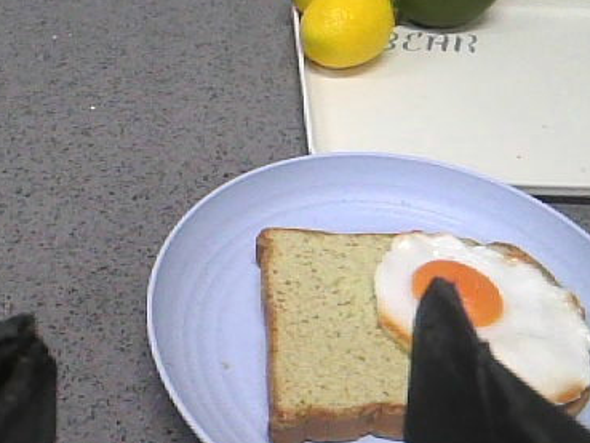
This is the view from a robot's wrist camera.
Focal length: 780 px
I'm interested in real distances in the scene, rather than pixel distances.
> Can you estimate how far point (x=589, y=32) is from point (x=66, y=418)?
approximately 510 mm
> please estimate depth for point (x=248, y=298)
approximately 378 mm
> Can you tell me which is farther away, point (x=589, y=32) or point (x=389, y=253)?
point (x=589, y=32)
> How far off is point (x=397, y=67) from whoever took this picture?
approximately 574 mm
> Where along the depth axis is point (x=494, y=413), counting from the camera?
approximately 92 mm
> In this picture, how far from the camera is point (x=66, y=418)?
approximately 325 mm
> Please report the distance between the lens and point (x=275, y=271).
approximately 368 mm
